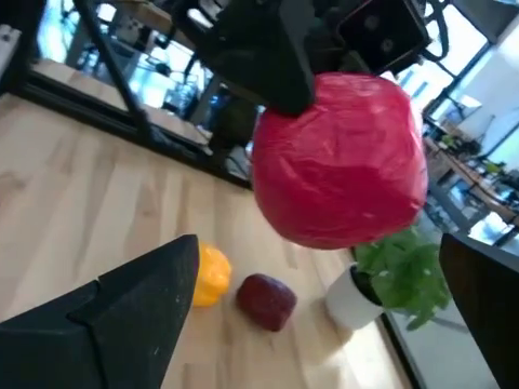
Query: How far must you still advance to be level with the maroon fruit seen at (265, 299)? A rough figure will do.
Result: approximately 12 in
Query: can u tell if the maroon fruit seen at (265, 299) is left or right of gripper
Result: left
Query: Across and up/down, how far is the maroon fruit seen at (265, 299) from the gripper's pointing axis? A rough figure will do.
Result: left 2 in, down 10 in
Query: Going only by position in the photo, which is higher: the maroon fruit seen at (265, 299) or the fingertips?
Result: the fingertips
